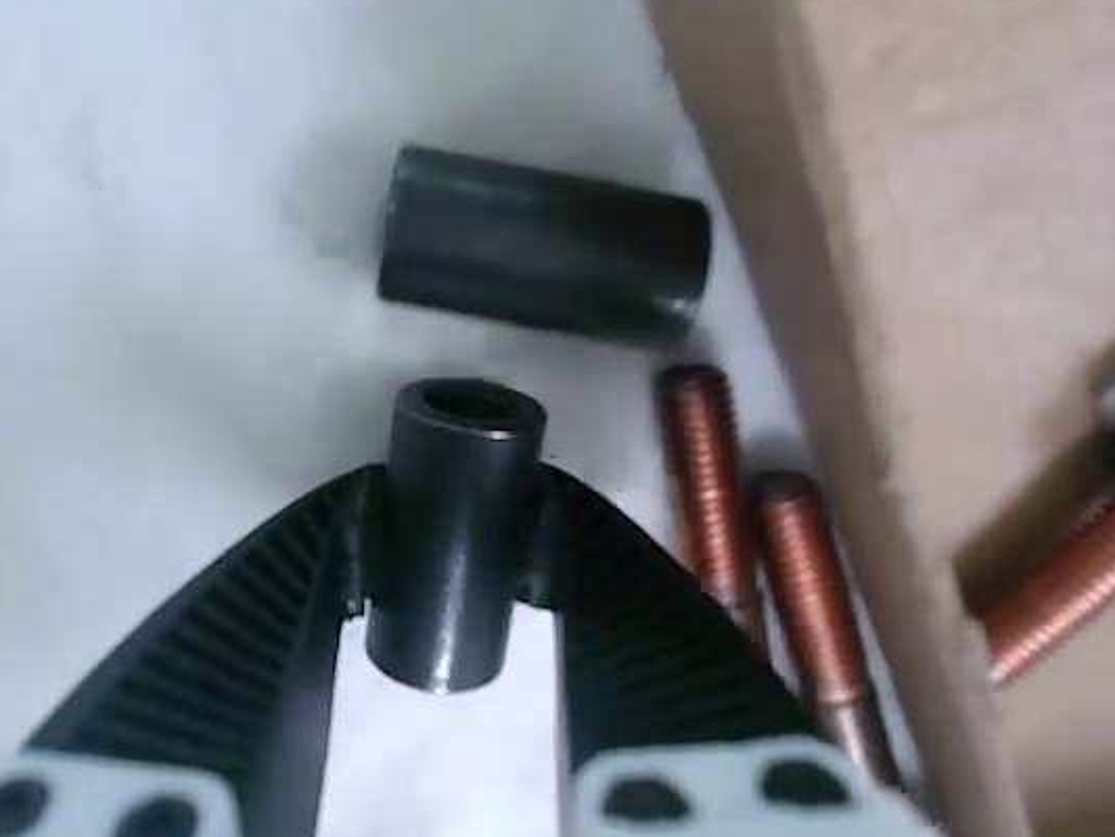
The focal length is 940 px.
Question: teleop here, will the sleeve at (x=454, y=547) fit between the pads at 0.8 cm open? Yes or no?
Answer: no

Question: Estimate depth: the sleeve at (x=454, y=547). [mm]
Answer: 118 mm

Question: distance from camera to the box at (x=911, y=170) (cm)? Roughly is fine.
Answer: 13 cm

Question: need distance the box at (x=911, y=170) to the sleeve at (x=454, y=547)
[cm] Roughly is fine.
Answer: 8 cm

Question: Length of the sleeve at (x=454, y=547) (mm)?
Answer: 41 mm

